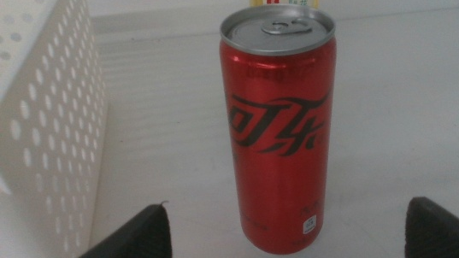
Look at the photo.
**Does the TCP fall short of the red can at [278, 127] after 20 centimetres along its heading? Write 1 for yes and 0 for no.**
0

